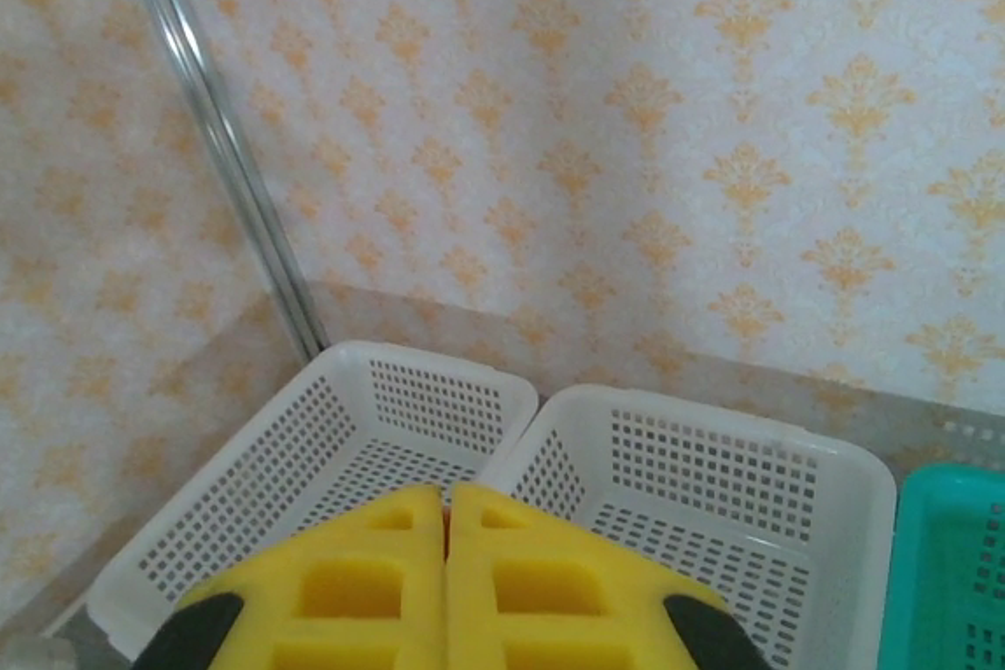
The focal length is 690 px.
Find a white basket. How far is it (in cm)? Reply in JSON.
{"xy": [380, 417], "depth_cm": 76.1}
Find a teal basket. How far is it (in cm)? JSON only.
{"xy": [944, 613], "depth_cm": 46.8}
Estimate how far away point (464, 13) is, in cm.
55.5
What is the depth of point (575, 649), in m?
0.058
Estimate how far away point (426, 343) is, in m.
0.840
